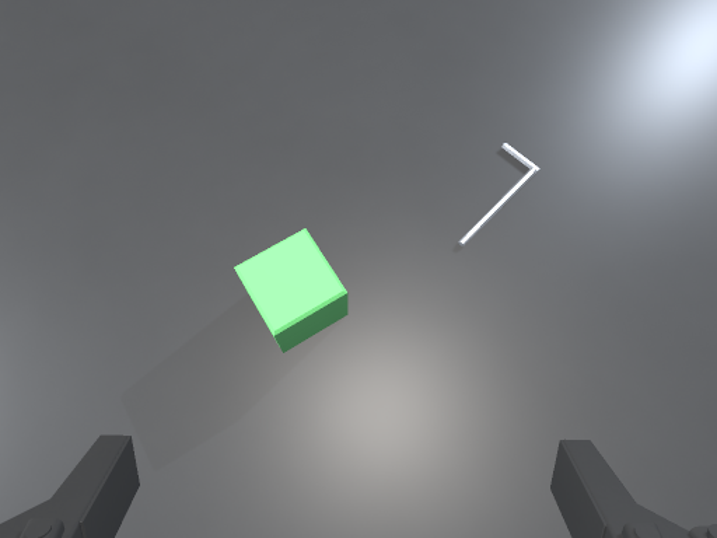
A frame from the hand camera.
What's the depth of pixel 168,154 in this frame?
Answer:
0.249 meters
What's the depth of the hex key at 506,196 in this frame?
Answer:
0.240 meters
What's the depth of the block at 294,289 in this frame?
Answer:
0.194 meters
